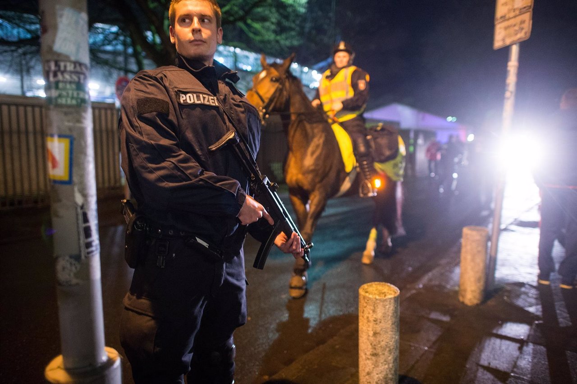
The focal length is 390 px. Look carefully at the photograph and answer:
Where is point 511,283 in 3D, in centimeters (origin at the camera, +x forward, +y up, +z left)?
(489, -116, -284)

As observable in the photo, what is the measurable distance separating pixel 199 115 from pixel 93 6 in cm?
1501

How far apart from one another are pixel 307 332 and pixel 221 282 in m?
2.11

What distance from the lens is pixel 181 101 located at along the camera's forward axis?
1698 millimetres

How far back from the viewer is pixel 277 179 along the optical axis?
1357 cm

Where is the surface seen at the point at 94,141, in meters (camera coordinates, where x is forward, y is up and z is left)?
(9.69, 1.28, 4.86)

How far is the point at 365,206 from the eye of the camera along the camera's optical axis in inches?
435

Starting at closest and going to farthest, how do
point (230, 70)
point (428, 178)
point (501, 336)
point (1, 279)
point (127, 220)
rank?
point (127, 220) → point (230, 70) → point (501, 336) → point (1, 279) → point (428, 178)

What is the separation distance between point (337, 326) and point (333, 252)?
2.61m

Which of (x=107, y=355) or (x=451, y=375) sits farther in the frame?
(x=451, y=375)

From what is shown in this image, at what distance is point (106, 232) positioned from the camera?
723cm

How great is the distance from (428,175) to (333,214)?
12282mm

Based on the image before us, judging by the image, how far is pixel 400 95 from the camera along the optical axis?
31.5 meters

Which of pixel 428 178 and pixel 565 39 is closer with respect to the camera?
pixel 565 39

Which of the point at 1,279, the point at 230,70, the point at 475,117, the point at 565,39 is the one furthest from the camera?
the point at 475,117

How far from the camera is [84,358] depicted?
152cm

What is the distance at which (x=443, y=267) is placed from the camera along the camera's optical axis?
555 centimetres

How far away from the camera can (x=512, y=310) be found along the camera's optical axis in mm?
4062

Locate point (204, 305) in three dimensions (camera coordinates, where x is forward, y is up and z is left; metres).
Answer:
(1.85, -0.54, 0.40)

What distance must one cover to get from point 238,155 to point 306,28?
1866 centimetres

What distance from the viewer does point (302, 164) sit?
4.86 metres

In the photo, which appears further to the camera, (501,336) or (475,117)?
(475,117)

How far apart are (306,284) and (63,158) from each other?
3645mm
